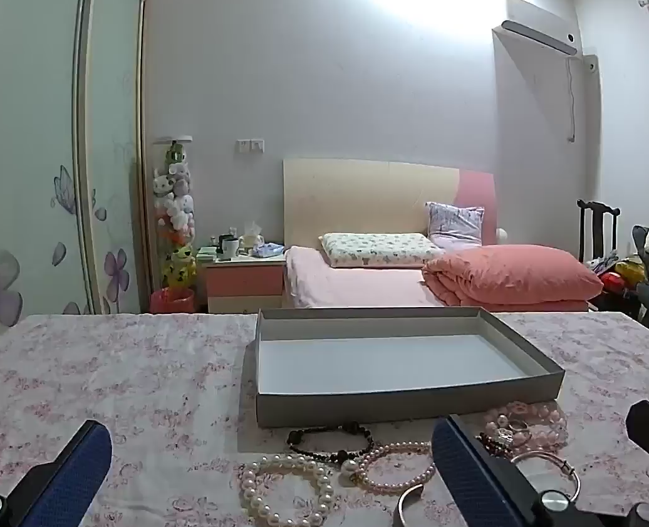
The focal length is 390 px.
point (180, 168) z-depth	2.07 m
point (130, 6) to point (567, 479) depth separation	1.49 m
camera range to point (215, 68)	2.15 m
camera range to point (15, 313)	0.90 m
